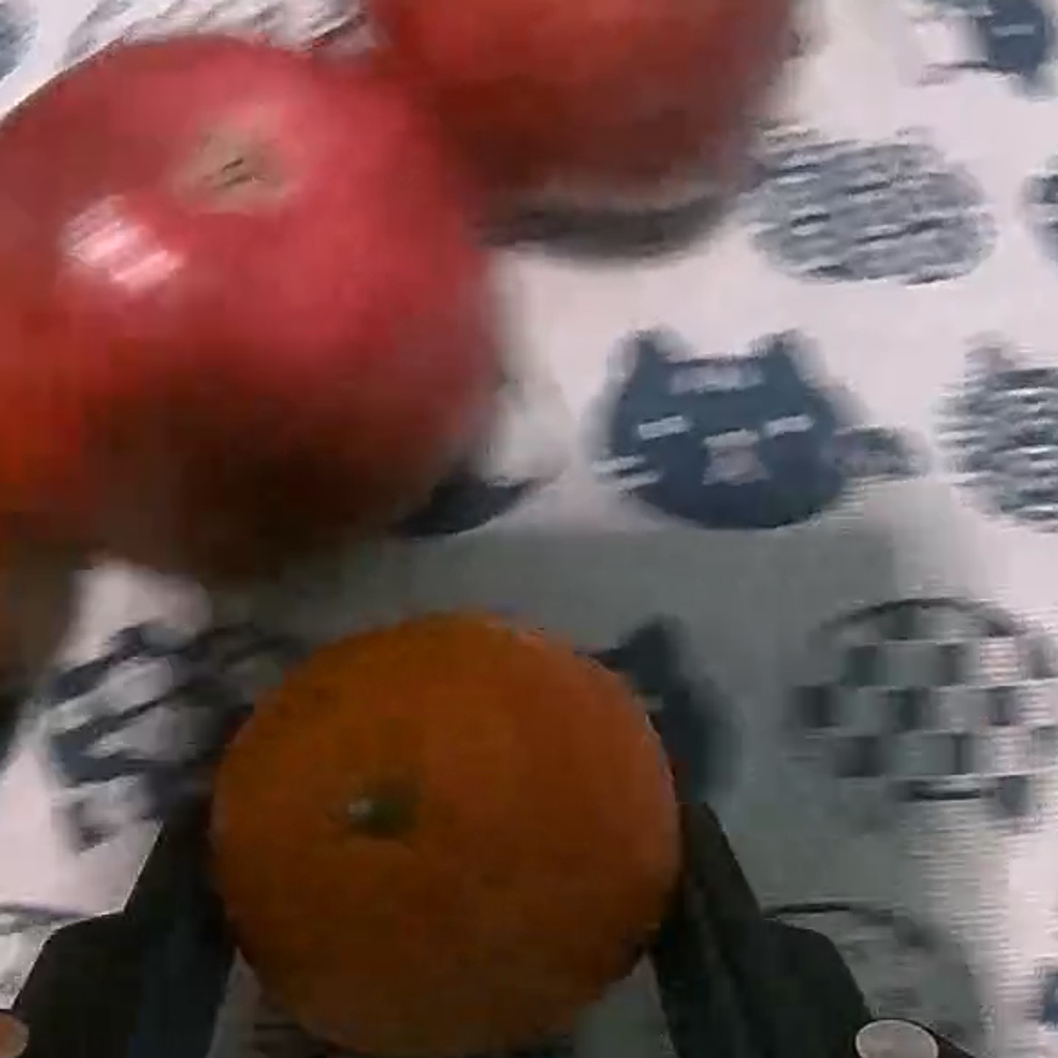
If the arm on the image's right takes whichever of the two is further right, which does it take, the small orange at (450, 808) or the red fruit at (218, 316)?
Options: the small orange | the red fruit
the small orange

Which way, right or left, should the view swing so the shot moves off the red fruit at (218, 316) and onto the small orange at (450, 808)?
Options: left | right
right

